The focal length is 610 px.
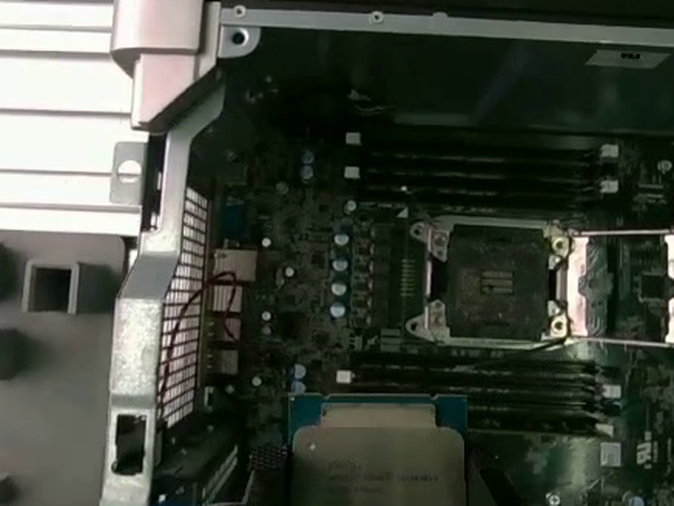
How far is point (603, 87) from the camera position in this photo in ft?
0.893

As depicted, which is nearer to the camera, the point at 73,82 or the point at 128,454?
the point at 128,454

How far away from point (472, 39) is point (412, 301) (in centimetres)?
17.3

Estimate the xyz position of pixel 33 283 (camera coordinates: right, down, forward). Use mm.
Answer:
(-169, 17, 340)

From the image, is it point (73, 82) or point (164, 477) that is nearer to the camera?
point (164, 477)

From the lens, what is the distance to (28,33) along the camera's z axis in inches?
15.64

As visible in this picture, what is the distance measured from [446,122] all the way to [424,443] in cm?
24.7

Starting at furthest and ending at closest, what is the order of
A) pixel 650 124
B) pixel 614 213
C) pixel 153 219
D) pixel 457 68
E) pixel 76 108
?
pixel 76 108 → pixel 614 213 → pixel 650 124 → pixel 457 68 → pixel 153 219

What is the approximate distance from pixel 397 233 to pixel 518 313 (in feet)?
0.276

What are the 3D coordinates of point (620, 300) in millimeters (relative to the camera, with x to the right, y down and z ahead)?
(166, 27, 357)

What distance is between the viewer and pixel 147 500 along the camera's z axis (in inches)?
8.12

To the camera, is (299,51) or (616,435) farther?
(616,435)

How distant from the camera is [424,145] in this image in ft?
1.189

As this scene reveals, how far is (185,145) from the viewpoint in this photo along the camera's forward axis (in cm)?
23.0

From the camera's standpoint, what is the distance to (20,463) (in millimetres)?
370

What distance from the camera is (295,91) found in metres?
0.318

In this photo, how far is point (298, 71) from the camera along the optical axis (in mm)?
280

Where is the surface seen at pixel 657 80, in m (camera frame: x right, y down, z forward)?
(0.139, -0.075, 0.260)

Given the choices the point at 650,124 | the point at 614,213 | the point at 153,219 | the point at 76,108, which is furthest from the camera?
the point at 76,108

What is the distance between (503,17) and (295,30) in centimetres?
7.5

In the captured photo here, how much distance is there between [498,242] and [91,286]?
9.41 inches

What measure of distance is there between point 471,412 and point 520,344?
0.158 feet

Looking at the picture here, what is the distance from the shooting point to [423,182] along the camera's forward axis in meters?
0.362
